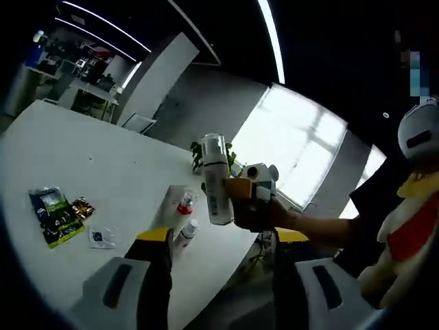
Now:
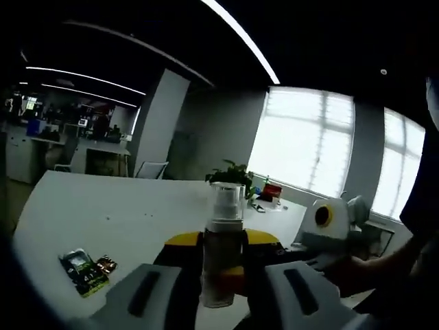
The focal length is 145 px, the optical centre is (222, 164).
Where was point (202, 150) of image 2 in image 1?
[187, 121]
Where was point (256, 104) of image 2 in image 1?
[254, 94]
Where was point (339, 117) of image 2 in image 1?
[327, 135]
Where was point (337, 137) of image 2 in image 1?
[320, 152]
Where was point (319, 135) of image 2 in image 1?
[304, 143]
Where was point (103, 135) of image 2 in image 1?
[96, 80]
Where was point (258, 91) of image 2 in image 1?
[260, 84]
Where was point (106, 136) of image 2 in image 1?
[98, 82]
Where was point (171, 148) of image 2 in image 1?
[157, 110]
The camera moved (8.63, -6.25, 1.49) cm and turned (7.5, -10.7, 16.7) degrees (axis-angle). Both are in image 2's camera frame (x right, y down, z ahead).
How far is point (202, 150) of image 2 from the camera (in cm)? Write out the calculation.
Match in image 1: (187, 121)
Lens distortion: small
With the camera's turn undone = (187, 121) rotated by (-7.5, 10.7, -16.7) degrees = (207, 149)
Shift in x = 207 - 202 = 5 px, too small to triangulate
Depth by eye: about 331.5 cm
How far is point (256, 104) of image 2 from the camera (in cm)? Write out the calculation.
Match in image 1: (254, 94)
Lens distortion: too large to triangulate
Depth by eye: about 271.9 cm
